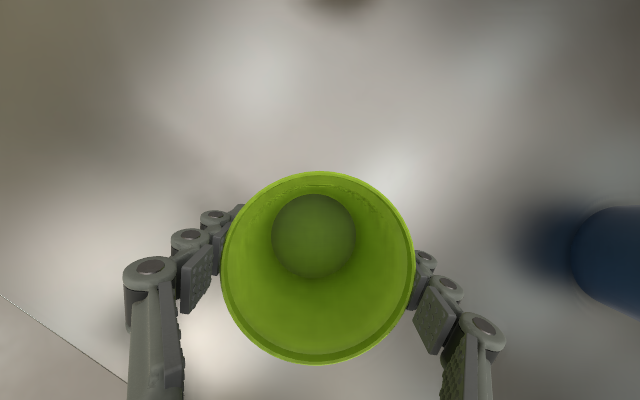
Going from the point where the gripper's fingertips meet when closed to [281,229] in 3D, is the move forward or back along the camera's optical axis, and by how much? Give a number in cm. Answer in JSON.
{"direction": "forward", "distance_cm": 5.0}

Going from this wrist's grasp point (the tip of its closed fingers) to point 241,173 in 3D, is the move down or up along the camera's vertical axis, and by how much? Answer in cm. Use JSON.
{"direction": "up", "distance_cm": 5.1}

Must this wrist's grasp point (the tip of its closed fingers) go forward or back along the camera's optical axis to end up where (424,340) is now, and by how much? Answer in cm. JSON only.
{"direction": "back", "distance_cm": 4.8}

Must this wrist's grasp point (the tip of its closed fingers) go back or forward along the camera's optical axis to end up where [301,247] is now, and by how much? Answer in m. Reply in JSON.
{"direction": "forward", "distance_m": 0.051}

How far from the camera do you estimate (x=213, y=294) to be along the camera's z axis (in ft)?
0.712

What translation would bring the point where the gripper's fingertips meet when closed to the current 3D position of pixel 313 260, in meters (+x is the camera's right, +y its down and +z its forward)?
(-0.005, 0.028, 0.052)

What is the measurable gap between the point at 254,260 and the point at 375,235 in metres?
0.083

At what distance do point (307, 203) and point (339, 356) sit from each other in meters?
0.115

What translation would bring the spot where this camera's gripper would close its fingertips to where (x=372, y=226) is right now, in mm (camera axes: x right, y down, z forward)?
(36, -8, 7)

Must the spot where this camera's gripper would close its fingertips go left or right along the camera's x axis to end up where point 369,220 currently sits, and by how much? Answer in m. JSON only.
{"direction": "right", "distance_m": 0.034}

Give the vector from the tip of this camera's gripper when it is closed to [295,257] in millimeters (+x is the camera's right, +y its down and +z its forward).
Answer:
(-21, 25, 51)

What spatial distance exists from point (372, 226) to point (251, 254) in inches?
3.23

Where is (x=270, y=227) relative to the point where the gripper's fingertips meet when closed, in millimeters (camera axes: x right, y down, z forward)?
(-41, -3, 42)

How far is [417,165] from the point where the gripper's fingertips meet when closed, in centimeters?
14.0

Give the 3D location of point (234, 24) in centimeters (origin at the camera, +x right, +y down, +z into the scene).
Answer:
(-8.0, -16.4, 21.1)

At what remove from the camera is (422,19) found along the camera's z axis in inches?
8.74

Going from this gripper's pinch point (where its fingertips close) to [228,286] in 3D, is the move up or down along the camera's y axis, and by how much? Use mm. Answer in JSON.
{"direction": "down", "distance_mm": 18}

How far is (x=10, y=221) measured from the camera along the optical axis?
0.204 metres

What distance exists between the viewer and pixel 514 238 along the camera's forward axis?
0.235 metres

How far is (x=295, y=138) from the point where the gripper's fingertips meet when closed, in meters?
0.113
